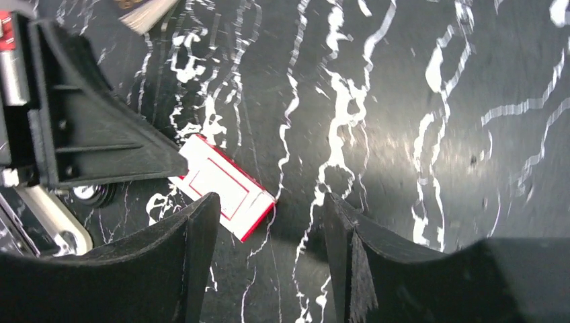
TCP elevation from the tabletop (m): 0.057
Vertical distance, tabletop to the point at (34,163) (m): 0.072
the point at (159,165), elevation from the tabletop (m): 0.026
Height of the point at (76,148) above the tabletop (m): 0.061
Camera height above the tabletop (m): 0.199
